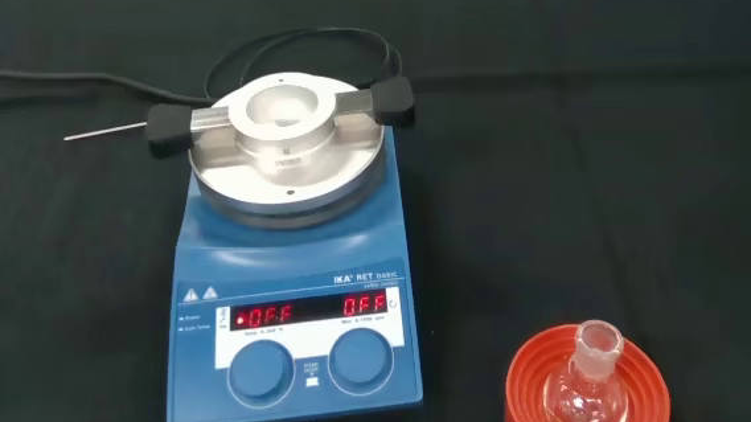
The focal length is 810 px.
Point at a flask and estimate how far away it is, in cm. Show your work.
Position in the image: (590, 390)
Opposite edges: (548, 378), (619, 378)
Span in the image = 619 − 548 = 71 px
Real span ≈ 4.2 cm
Distance from the camera = focal length × real span ÷ span in the image = 810 × 4.2 ÷ 71 = 47.9 cm
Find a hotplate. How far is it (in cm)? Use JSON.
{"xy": [295, 265], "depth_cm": 54.8}
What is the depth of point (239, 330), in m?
0.52
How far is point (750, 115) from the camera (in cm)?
74.1
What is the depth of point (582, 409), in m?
0.47
